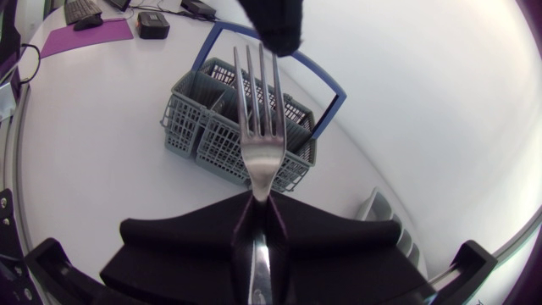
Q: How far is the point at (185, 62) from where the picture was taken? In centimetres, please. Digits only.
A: 48.7
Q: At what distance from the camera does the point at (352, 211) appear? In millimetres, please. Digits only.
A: 418
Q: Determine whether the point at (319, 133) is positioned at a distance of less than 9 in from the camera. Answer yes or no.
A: no
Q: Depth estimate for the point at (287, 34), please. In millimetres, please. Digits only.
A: 93
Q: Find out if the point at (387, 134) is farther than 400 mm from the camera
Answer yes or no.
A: yes
